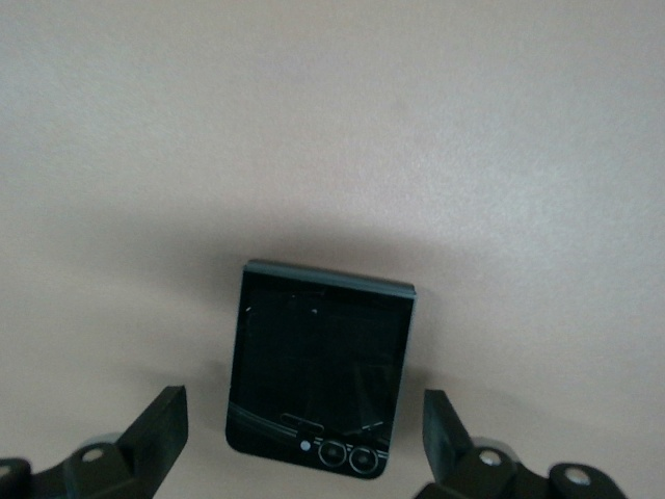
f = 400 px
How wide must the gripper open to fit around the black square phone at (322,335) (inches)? 2.7 in
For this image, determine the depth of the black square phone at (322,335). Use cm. 16.5 cm
